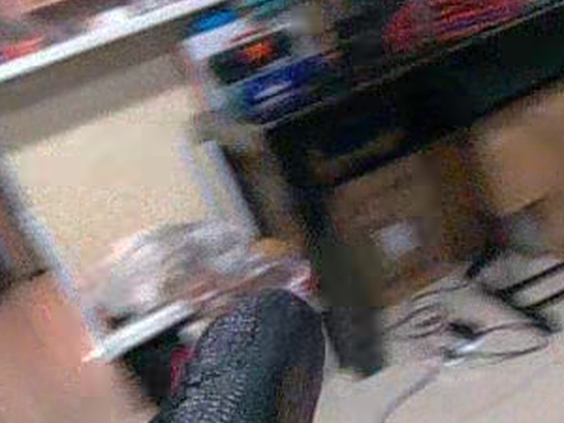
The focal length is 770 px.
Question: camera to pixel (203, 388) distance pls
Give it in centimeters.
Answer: The depth is 7.3 centimeters.

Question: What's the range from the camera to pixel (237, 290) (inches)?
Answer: Roughly 71.1 inches.

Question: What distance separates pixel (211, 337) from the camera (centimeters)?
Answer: 8.5 centimeters from the camera.

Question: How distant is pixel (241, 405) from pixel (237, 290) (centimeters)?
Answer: About 174.8 centimeters, straight-line.

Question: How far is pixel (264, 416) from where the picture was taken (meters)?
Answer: That's 0.069 meters.

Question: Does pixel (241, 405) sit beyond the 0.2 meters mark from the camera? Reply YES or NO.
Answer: NO.

